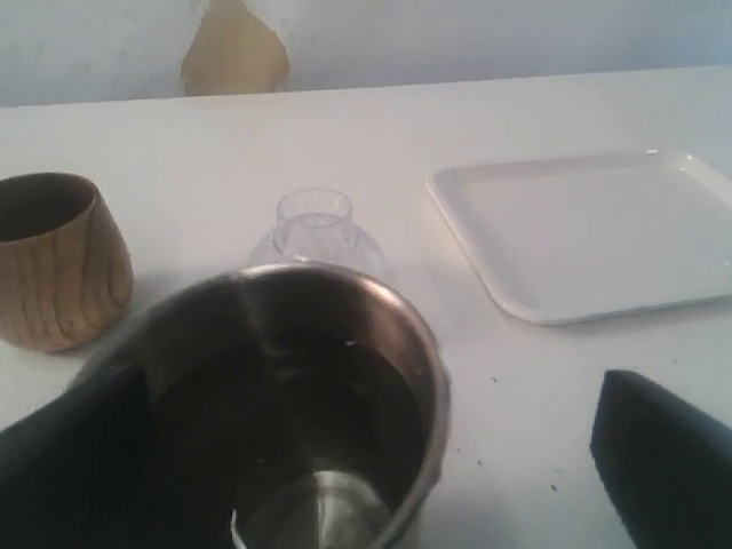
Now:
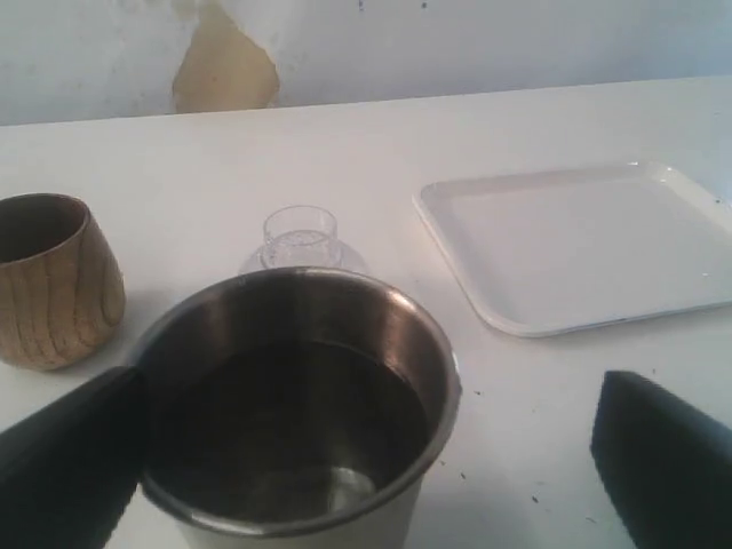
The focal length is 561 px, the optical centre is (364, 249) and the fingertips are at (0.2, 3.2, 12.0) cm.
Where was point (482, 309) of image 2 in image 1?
[497, 294]
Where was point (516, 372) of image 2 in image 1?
[531, 359]
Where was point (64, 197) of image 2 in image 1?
[72, 176]
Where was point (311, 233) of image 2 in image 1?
[325, 217]
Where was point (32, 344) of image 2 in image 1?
[38, 326]
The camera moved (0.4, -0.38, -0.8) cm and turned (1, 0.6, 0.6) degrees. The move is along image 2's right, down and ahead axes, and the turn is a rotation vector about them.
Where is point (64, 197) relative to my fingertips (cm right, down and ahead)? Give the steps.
Same point in image 1: (72, 176)
Lens distortion: small
With the camera's turn undone = (72, 176) rotated by (-1, -0.6, -0.6) degrees = (64, 189)
Shift in y = 189 - 197 = -8 px, too small to triangulate
Estimated depth ~ 31.1 cm
Right of the camera ~ -16.4 cm
Down from the camera ~ -2.9 cm
From the fingertips = (right, down, depth) - fingertips = (-16.4, -2.9, 31.1) - (0.2, 3.2, 12.0) = (-16.6, -6.1, 19.1) cm
If I closed now, would that point be between the fingertips? no
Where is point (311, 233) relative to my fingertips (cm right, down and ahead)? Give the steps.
Same point in image 1: (325, 217)
Lens distortion: small
With the camera's turn undone = (325, 217) rotated by (-1, -0.6, -0.6) degrees = (319, 227)
Shift in x = 319 - 311 = 8 px, too small to triangulate
Estimated depth ~ 30.8 cm
Right of the camera = (x - centre x) * depth / focal length = (311 - 364) * 30.8 / 561 = -2.9 cm
Down from the camera = (y - centre y) * depth / focal length = (233 - 249) * 30.8 / 561 = -0.9 cm
From the fingertips = (right, down, depth) - fingertips = (-2.9, -0.9, 30.8) - (0.2, 3.2, 12.0) = (-3.1, -4.1, 18.8) cm
If I closed now, would that point be between the fingertips? no
